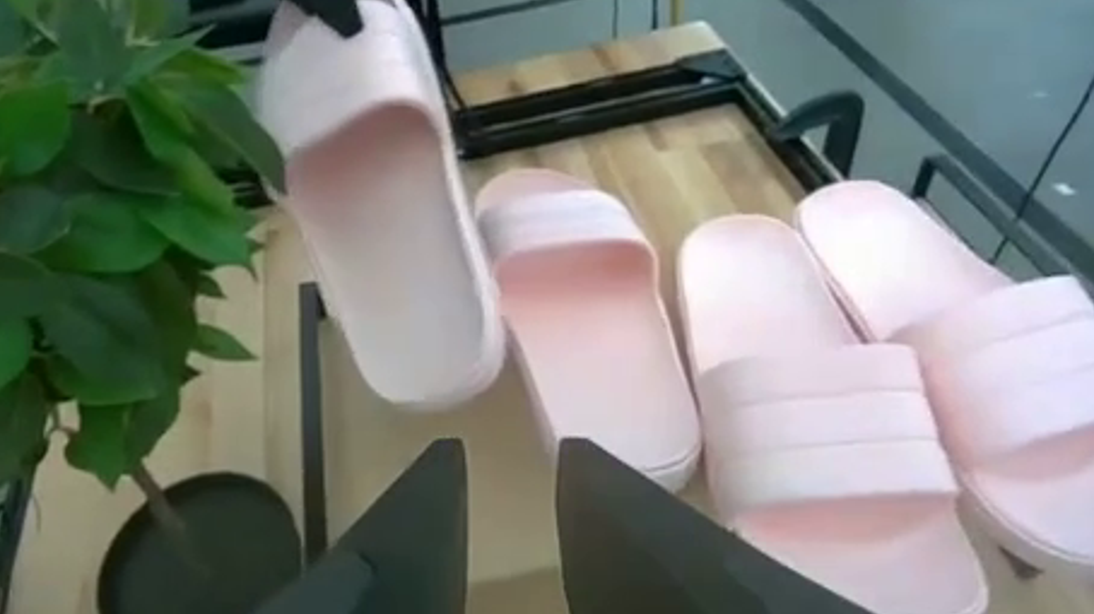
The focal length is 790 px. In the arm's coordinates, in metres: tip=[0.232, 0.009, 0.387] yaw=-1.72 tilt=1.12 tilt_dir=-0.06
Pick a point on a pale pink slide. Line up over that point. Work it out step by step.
Pale pink slide: at (1044, 396)
Going straight down, the gripper lands: below the picture
Gap right in the picture: about 0.217 m
Gap up in the picture: about 0.152 m
Picture right, in the arm's axes = (cos(yaw), sin(yaw)) = (cos(-1.72), sin(-1.72)) = (-0.149, -0.989)
Picture up, in the arm's axes = (-sin(yaw), cos(yaw)) = (0.989, -0.149)
Move = gap right * picture right + gap up * picture up = 0.217 * (-0.149, -0.989) + 0.152 * (0.989, -0.149) = (0.118, -0.237) m
Goal = tip + move = (0.232, 0.009) + (0.118, -0.237) = (0.350, -0.228) m
Length of the move = sqrt(0.118^2 + (-0.237)^2) = 0.265 m
Already lined up (within 0.02 m)? 0.265 >= 0.02, so no
